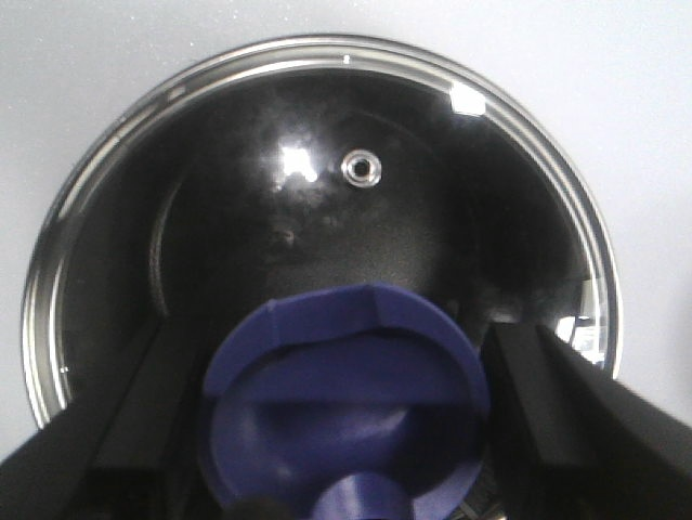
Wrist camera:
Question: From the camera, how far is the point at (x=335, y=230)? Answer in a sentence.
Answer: That's 24.5 centimeters.

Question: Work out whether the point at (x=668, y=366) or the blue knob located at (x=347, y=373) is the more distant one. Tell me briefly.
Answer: The point at (x=668, y=366).

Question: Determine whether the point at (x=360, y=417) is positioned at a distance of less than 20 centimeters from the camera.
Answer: Yes

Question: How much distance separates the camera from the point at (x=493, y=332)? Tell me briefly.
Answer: Roughly 10.5 centimeters.

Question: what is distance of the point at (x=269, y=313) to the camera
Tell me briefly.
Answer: Close to 9.5 centimeters.

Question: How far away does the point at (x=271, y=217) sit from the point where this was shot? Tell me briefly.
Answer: Close to 23.9 centimeters.

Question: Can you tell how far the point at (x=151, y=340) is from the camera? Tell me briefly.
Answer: About 9.8 centimeters.

